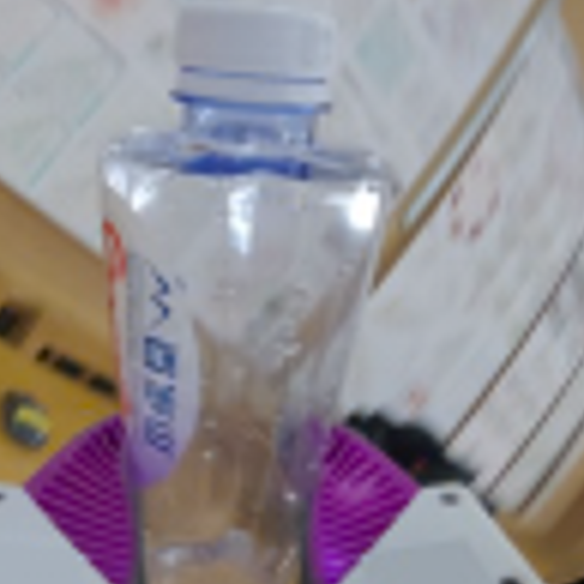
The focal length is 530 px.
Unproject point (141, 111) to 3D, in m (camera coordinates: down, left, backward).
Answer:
(-0.254, 0.211, -0.695)

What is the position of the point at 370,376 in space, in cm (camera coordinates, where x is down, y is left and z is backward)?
(20.7, -19.3, -126.7)

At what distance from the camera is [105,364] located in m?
0.834

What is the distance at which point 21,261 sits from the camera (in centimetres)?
69.9

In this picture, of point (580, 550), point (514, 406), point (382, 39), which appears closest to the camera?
point (382, 39)

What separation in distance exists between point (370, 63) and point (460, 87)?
27.6 centimetres

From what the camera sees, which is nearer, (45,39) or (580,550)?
(45,39)

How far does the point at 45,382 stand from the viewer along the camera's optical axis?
0.702 m

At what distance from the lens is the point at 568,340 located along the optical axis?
6.532ft

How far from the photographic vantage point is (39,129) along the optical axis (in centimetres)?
62.4

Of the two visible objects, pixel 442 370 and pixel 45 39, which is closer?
pixel 45 39

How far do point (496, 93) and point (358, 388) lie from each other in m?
0.768

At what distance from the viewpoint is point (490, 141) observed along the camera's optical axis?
1.166 m

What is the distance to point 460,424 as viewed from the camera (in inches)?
68.04

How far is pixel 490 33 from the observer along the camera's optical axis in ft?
3.367

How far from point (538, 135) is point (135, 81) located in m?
1.088

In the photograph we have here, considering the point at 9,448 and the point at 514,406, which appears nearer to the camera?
the point at 9,448

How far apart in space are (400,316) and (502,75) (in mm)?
618

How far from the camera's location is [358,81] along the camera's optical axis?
88.2 cm

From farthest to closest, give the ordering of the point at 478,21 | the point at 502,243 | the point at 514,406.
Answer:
the point at 514,406, the point at 502,243, the point at 478,21

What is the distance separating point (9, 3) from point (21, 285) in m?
0.407

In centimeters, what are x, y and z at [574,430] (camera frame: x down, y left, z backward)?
(87.1, -168.6, -270.3)

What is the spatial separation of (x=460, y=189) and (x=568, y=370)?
1442mm
